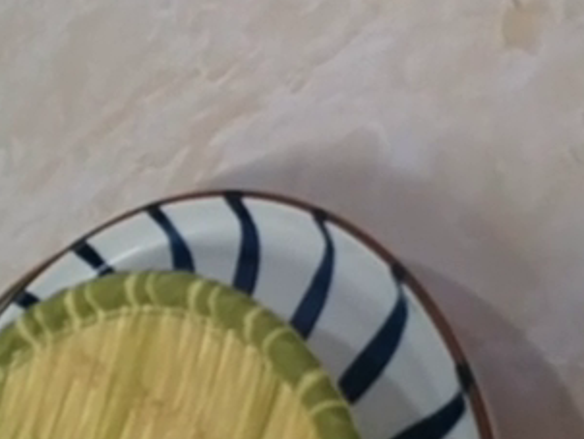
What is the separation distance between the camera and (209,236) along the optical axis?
275 millimetres

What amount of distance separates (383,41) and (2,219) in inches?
6.43

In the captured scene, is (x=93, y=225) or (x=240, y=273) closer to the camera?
(x=240, y=273)

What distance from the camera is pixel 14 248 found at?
1.192 ft

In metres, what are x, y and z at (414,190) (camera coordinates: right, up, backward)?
(0.035, 0.008, -0.281)

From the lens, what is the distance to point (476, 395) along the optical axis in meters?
0.200

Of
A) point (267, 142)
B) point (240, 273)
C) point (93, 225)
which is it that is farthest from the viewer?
point (93, 225)

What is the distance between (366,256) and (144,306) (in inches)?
2.28

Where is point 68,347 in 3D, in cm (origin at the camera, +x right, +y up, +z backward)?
(-6.0, -3.4, -26.0)

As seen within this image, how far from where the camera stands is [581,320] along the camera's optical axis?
0.237m

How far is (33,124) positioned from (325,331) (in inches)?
7.75

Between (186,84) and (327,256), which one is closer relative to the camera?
(327,256)

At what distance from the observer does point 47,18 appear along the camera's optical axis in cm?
42.0

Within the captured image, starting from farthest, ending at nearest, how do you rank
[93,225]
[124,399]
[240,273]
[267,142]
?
[93,225]
[267,142]
[240,273]
[124,399]

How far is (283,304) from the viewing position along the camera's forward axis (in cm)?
25.4

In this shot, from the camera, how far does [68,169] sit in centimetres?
36.6

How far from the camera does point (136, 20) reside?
1.266 feet

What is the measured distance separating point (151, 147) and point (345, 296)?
0.429 feet

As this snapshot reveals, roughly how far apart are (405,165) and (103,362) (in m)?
0.103

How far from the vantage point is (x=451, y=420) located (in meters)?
0.208

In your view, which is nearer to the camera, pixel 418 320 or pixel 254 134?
pixel 418 320

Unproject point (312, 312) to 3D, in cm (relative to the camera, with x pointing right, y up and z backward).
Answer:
(0.5, -2.3, -24.7)

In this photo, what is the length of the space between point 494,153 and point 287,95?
0.081 m
